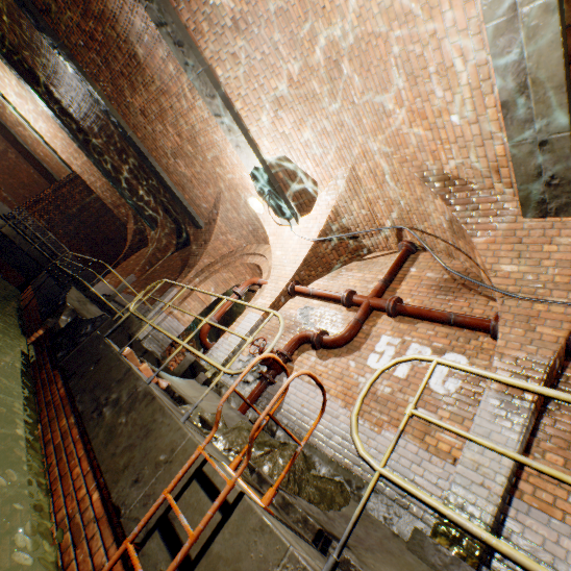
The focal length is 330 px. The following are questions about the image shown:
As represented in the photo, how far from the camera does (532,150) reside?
3.55m

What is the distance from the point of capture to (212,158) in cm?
877

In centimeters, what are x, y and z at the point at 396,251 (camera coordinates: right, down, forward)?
(232, -72, 684)

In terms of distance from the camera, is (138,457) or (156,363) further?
(156,363)

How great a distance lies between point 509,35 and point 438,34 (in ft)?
2.68

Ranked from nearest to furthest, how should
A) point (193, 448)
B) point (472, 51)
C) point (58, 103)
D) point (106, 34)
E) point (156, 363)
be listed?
point (193, 448) → point (472, 51) → point (156, 363) → point (106, 34) → point (58, 103)

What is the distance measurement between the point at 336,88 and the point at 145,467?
212 inches

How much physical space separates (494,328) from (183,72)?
7.17 metres

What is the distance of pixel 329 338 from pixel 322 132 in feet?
11.9

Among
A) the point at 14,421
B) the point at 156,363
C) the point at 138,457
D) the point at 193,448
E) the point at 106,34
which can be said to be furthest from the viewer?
the point at 106,34

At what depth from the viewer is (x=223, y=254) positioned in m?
11.5

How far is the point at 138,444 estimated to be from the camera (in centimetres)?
296

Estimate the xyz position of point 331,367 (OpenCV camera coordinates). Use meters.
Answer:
(0.77, 1.33, 5.54)

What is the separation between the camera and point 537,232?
4092mm

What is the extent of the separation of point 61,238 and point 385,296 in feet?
57.7

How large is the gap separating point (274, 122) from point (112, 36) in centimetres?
493

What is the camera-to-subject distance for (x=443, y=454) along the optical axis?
12.4 ft

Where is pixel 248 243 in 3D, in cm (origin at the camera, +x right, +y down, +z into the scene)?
(-120, -142, 1099)

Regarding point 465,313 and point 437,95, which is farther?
point 465,313

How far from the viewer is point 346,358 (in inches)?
217

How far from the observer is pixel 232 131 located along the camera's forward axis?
21.7 ft

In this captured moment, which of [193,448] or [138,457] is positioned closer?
[193,448]

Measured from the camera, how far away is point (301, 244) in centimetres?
756
